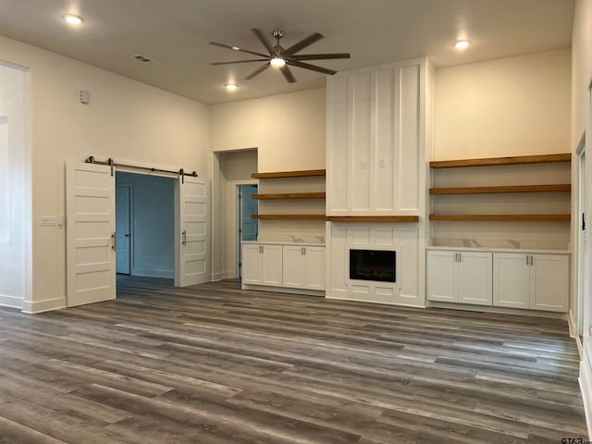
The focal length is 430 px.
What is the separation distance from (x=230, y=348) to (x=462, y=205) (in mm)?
4141

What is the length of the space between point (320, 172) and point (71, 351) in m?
4.73

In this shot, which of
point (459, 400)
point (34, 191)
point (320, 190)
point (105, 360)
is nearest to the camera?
point (459, 400)

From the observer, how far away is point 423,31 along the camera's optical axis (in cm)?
542

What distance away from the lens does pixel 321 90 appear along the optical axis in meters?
7.83

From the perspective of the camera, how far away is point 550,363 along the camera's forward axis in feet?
12.4

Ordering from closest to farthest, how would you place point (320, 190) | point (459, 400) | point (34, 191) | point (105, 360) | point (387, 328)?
point (459, 400) < point (105, 360) < point (387, 328) < point (34, 191) < point (320, 190)

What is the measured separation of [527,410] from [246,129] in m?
6.98

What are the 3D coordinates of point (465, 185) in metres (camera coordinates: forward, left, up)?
(6.49, -2.54, 0.55)

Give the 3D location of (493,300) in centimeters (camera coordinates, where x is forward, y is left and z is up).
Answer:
(581, -265, -105)

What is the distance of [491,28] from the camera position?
17.4ft

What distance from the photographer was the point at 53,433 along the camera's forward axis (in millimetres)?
2553

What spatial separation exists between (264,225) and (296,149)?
5.18ft

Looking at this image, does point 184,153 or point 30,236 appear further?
point 184,153

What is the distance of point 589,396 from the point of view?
8.75 feet

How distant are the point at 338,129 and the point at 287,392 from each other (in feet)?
15.4

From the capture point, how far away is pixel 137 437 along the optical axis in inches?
98.7

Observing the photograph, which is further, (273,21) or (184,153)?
(184,153)

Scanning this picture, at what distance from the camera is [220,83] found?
7547 millimetres

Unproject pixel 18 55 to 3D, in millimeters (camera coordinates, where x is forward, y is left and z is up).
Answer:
(5727, 3673, 2194)

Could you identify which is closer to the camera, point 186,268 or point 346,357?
point 346,357

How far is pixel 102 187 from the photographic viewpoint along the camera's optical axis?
6.71 metres

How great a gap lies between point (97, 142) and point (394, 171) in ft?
15.1
